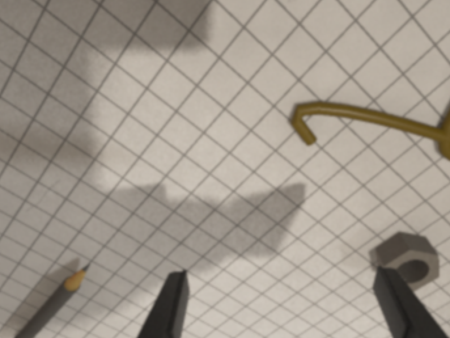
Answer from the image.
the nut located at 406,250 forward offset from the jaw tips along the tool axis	2.2 inches.
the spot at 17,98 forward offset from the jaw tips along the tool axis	3.1 inches.
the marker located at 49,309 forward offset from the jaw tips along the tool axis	2.6 inches.
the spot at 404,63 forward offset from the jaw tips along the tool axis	2.9 inches.
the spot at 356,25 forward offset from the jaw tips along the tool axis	3.0 inches.
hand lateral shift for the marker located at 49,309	6.0 inches left.
